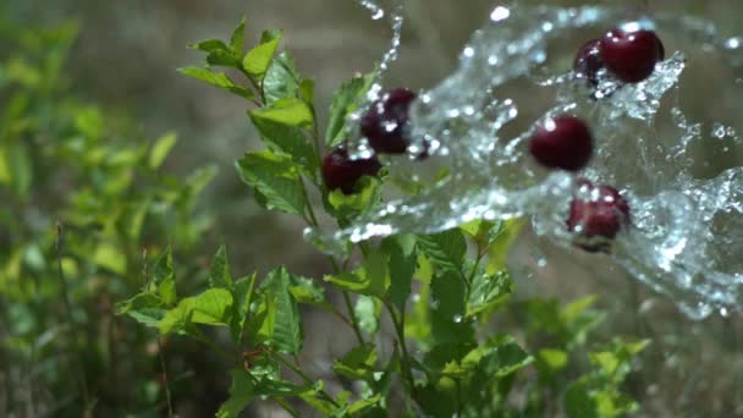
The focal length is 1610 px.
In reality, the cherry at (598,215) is 23 millimetres wide.
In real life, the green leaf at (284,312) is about 33 millimetres long.
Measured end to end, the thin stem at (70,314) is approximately 90 millimetres.
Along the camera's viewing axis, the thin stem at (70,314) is 772 millimetres out.
